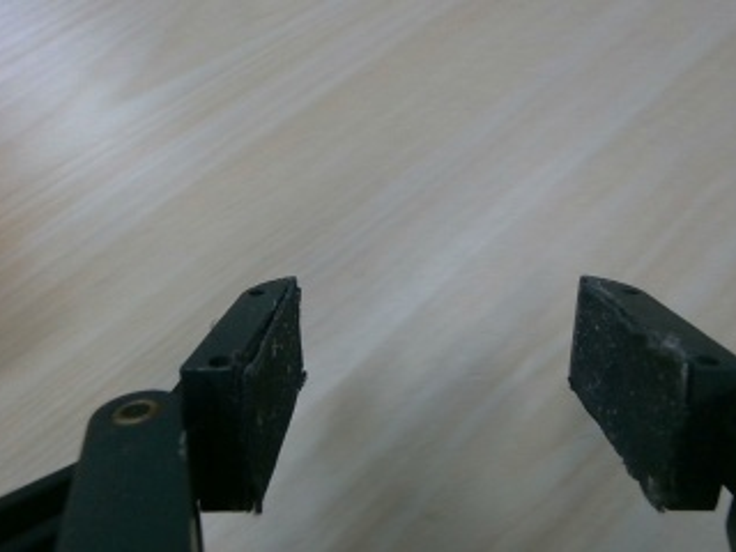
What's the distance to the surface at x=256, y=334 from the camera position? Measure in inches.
3.1
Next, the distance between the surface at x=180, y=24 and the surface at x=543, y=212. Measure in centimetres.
15.7
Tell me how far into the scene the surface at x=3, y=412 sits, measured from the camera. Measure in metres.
0.134
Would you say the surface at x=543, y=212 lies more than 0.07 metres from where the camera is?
Yes
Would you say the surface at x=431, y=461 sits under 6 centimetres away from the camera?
No
